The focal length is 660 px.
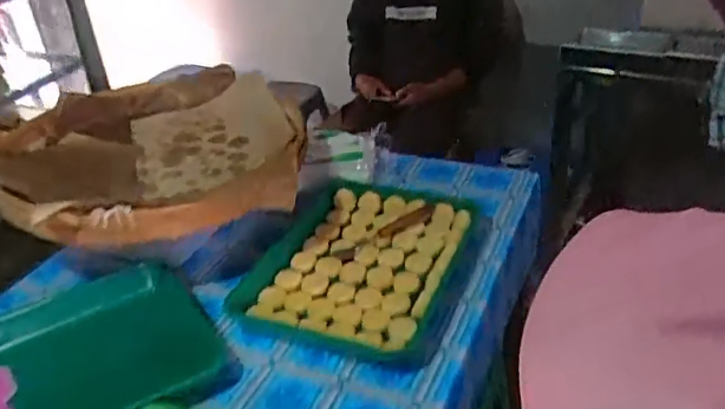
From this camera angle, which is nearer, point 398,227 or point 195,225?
point 195,225

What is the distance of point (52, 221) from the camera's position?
0.849m

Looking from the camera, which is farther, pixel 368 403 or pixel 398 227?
pixel 398 227

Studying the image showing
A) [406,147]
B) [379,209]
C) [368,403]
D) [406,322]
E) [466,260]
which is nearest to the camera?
[368,403]

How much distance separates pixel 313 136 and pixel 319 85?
160.7cm

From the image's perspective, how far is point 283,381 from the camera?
0.804 meters

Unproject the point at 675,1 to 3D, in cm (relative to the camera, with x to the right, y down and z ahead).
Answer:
(68.6, -44.3, 143.9)

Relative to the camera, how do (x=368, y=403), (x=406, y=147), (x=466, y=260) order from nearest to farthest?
(x=368, y=403), (x=466, y=260), (x=406, y=147)

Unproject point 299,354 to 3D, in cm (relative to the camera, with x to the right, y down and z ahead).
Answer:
(-8.1, 19.1, 84.2)

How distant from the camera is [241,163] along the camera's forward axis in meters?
1.048

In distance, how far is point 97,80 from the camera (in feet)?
6.019

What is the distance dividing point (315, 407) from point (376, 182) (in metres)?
0.447

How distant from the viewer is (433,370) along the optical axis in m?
0.795

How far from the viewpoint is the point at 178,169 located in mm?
1054

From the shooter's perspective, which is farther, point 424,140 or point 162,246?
point 424,140

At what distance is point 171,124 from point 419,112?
0.493 m

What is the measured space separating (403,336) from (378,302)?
78 mm

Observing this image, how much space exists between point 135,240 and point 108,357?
0.184 metres

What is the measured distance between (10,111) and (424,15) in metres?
1.147

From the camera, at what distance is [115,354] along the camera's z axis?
0.940 metres

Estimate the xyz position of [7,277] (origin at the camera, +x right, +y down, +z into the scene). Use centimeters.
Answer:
(-81.2, 16.6, 150.4)

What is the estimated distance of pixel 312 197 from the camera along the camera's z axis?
3.478ft

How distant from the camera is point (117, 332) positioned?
0.933 meters
